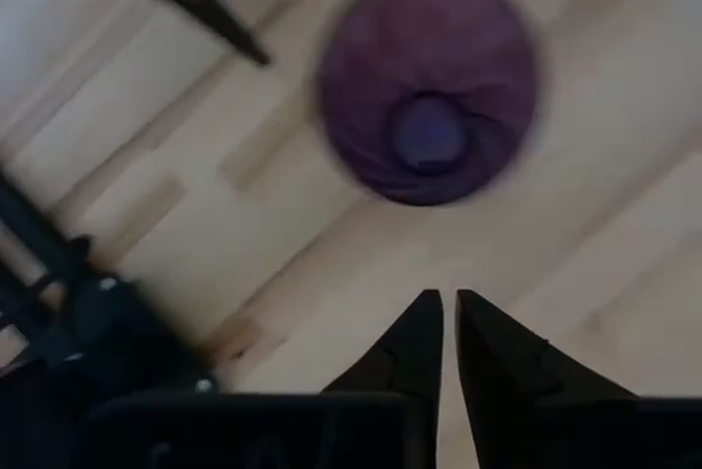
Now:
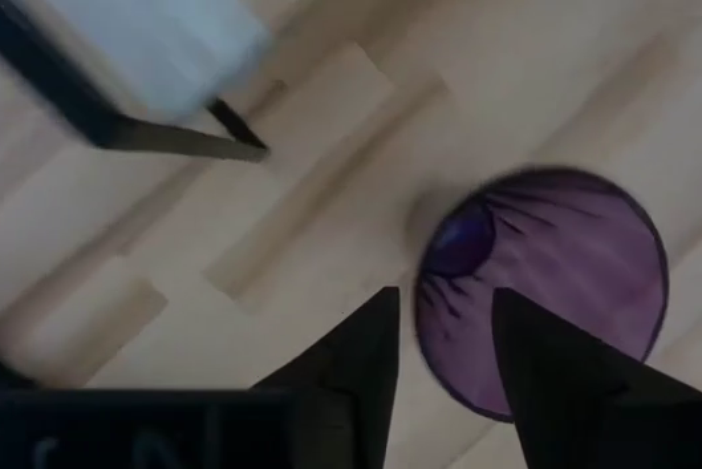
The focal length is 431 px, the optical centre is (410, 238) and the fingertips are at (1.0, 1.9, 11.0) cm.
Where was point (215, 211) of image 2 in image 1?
[229, 113]
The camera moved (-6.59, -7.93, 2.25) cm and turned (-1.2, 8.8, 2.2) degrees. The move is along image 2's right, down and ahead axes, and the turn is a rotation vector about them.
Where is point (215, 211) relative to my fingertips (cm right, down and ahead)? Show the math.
Match in image 1: (229, 113)
Lens distortion: small
Without the rotation = (229, 113) rotated by (1.2, -8.8, -2.2) degrees = (138, 101)
Parallax in y = 101 - 211 = -110 px
Pixels from centre = 101 - 238 = -137 px
Depth = (focal length · move down - pixels from centre · move ahead) / parallax = (431 · (-7.93) - (-137) · 2.25) / (-110) = (-3417.83 - (-308.25)) / (-110) = -3109.58 / (-110) = 28.3 cm
Right of the camera = (x - centre x) · depth / focal length = (215 - 410) · 28.3 / 431 = -12.8 cm
Down from the camera = (y - centre y) · depth / focal length = (211 - 238) · 28.3 / 431 = -1.8 cm
From the fingertips = (right, down, depth) - fingertips = (-12.8, -1.8, 28.3) - (1.0, 1.9, 11.0) = (-13.8, -3.7, 17.3) cm
Between the fingers? no
